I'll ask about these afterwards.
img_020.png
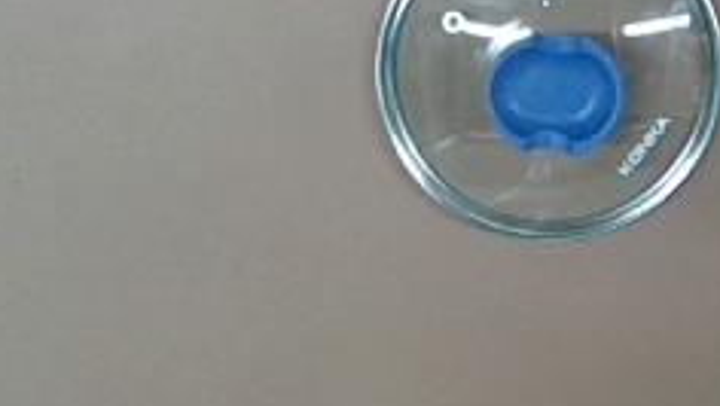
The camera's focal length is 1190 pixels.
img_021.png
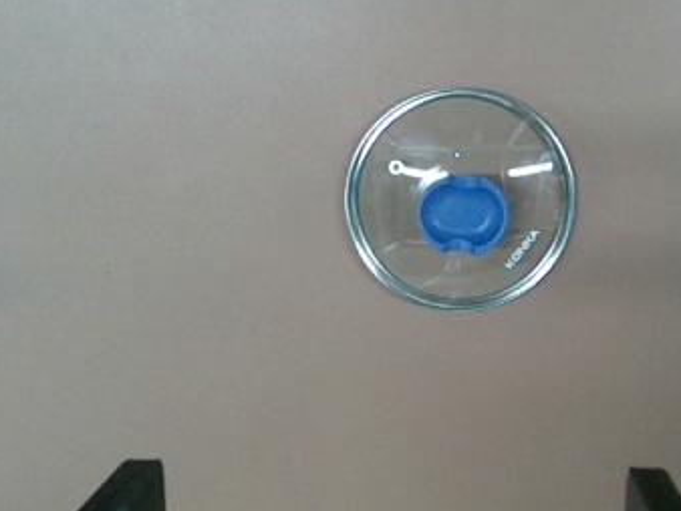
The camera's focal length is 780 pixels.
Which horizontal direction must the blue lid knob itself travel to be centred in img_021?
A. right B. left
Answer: B
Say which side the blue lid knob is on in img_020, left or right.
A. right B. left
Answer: A
